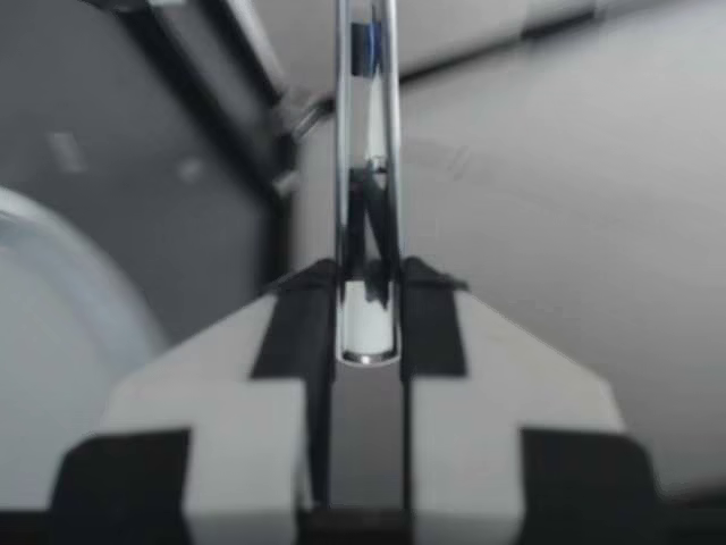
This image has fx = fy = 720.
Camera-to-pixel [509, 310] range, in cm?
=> 69.2 cm
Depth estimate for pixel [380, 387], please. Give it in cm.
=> 72.3 cm
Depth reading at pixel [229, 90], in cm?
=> 83.5 cm
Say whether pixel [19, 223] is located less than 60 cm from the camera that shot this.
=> yes
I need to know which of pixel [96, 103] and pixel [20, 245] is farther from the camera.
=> pixel [96, 103]
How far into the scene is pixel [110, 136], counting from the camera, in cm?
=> 55.6 cm
